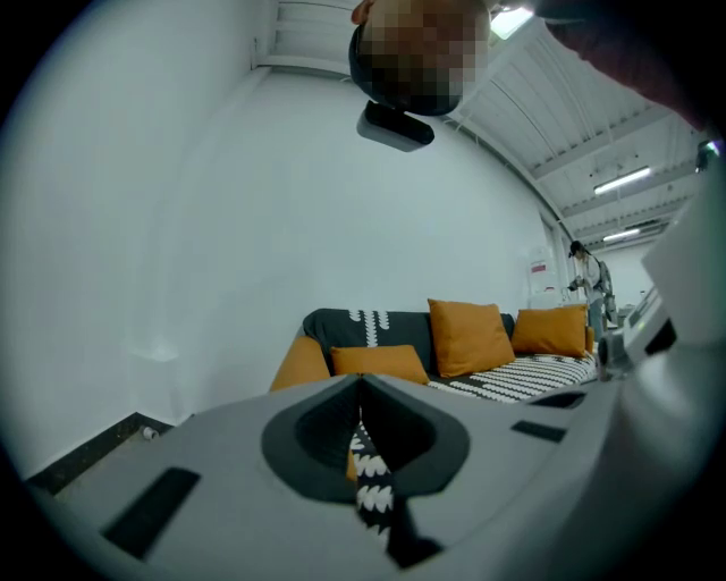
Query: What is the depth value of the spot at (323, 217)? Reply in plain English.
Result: Estimated at 75.8 cm.
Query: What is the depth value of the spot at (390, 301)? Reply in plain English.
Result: Estimated at 80.3 cm.
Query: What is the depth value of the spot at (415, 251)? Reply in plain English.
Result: Estimated at 89.6 cm.
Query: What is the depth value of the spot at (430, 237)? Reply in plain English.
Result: Estimated at 94.9 cm.
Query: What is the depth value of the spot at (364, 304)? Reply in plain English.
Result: Estimated at 75.7 cm.
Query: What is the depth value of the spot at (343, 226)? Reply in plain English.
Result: Estimated at 78.2 cm.
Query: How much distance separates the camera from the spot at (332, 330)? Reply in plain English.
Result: Its depth is about 63.8 cm.
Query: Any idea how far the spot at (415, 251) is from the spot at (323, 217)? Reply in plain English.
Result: I get 50.8 cm.
